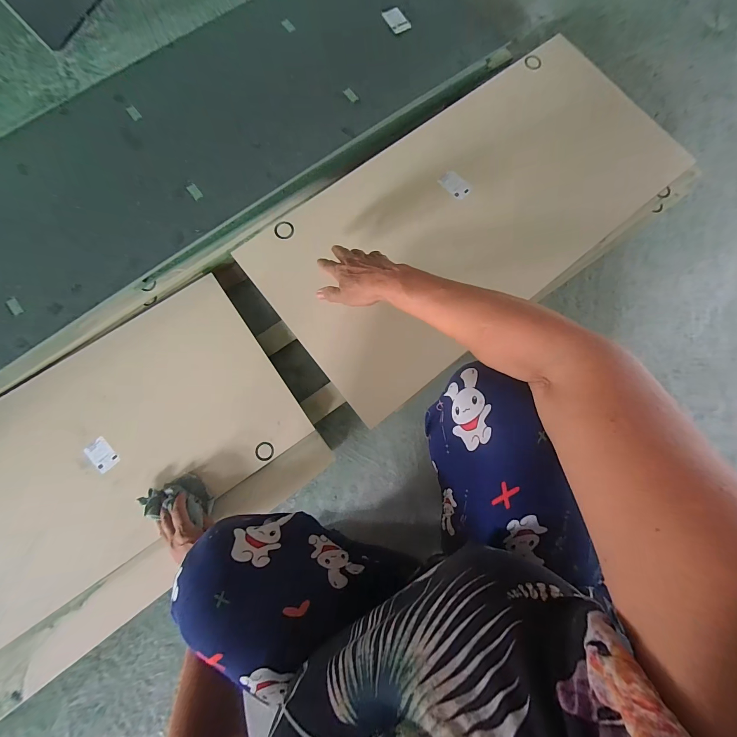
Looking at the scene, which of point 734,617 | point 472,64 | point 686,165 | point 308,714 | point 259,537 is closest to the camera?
point 734,617

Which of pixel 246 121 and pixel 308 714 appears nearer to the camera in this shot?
pixel 308 714

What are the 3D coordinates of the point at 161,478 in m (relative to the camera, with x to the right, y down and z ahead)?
(-0.365, 0.194, 0.558)

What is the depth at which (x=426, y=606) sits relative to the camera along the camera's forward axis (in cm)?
24.0

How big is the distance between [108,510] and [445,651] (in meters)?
0.599

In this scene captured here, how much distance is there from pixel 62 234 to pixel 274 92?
1.573ft

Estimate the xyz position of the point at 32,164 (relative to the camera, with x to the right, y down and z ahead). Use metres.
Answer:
(-0.596, -0.363, 0.562)

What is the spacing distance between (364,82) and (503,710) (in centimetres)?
88.8

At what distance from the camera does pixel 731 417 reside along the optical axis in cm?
67.6

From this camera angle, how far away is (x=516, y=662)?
0.587 feet

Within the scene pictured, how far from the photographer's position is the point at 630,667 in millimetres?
135

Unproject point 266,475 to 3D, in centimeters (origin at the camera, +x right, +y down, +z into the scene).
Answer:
(-19.0, 19.9, 58.7)

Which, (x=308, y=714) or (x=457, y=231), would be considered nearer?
(x=308, y=714)

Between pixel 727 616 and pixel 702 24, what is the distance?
4.597 feet

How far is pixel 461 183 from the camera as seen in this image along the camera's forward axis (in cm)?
57.5

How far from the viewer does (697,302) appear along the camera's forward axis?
71.8 cm

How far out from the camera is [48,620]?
498mm

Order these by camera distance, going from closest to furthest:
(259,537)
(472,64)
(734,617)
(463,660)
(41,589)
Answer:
(734,617), (463,660), (259,537), (41,589), (472,64)

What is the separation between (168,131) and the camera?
0.576 meters

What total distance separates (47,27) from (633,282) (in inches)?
54.92

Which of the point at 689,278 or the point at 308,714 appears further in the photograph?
the point at 689,278

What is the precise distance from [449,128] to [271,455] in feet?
2.314

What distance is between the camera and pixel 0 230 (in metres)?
0.528
